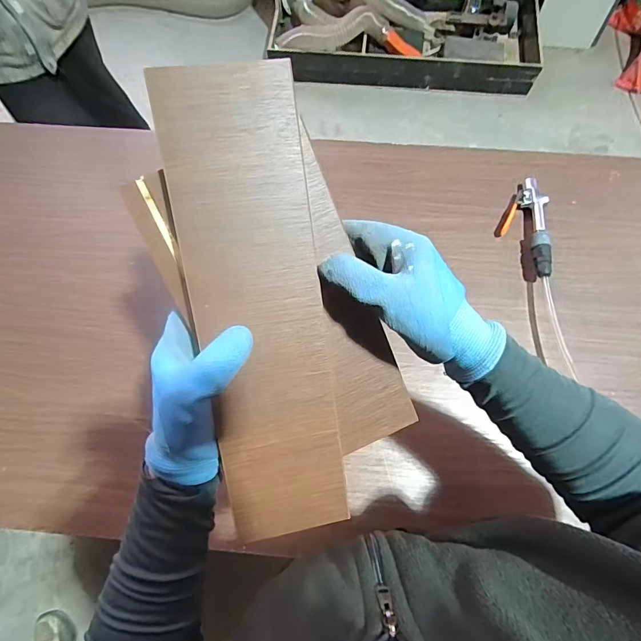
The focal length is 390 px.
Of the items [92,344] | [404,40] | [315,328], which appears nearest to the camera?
[315,328]

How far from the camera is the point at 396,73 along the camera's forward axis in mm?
1975

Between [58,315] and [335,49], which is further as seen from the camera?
[335,49]

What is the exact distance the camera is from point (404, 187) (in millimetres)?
622

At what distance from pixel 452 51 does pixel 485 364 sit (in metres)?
2.205

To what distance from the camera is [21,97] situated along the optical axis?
1.123m

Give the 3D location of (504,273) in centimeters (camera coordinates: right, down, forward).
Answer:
(26.7, -6.8, 57.1)

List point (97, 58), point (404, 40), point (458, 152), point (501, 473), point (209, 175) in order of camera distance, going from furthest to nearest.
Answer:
1. point (404, 40)
2. point (97, 58)
3. point (458, 152)
4. point (501, 473)
5. point (209, 175)

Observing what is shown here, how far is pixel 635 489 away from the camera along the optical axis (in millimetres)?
279

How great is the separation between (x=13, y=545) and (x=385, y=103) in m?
2.303

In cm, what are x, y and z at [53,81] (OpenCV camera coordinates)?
(-75.2, -67.3, 111.1)

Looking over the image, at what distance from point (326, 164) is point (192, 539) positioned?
0.551 metres

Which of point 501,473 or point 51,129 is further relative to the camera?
point 51,129

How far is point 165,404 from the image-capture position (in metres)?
0.276

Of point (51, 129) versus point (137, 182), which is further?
point (51, 129)

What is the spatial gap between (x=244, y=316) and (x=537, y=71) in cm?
225.5

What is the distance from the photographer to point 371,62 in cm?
198.1

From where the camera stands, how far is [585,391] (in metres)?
0.293

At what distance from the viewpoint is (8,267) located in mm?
589

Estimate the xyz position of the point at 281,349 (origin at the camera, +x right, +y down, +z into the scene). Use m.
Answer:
(-0.029, 0.021, 0.293)

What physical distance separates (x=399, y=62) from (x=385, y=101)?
251 mm

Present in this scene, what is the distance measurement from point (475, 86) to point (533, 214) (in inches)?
67.85

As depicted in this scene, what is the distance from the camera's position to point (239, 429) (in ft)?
0.979
